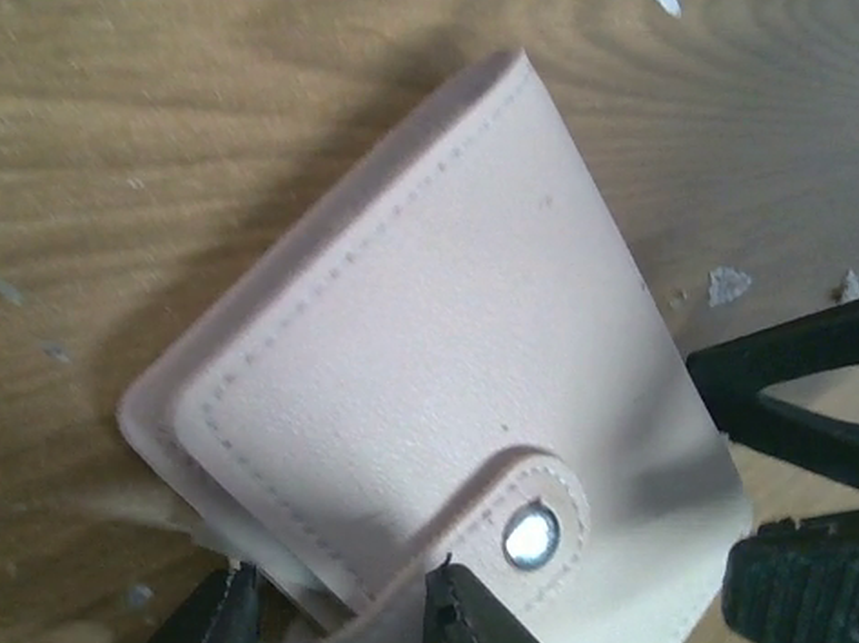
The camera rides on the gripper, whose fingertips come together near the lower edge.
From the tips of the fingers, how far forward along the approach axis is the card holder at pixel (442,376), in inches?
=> 0.5 inches
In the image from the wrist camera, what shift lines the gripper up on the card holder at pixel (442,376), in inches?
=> right: 0.5 inches, up: 1.1 inches
